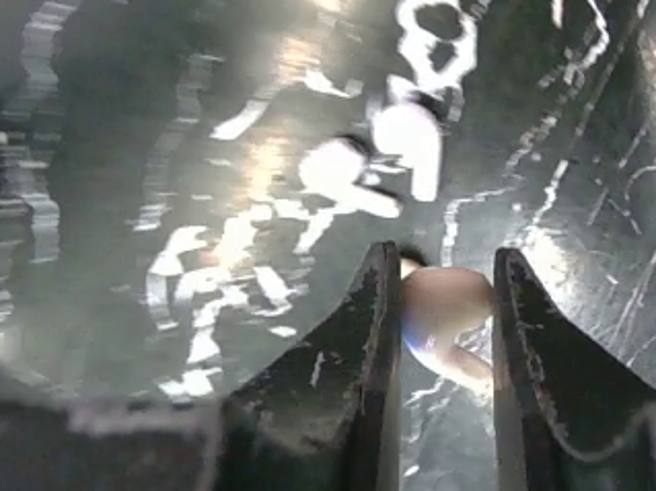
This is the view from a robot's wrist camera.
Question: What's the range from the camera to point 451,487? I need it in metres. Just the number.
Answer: 0.28

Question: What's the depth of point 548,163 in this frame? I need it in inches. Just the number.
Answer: 9

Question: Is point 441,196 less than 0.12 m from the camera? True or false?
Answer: false

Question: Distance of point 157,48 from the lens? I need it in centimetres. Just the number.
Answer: 27

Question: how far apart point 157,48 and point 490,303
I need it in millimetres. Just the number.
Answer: 167

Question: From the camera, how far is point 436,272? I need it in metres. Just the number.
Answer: 0.14

